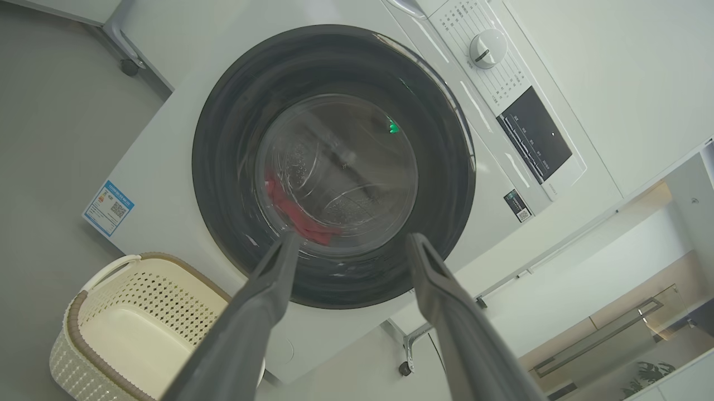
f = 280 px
The distance from the basket near <145, 309> to the big white front-loading washing machine near <358, 128> is 48.4 cm.
The physical width of the blue sticker near <110, 208> comes out to 6.0 cm.
Seen from the camera, the big white front-loading washing machine near <358, 128> lies at a depth of 45.7 cm.
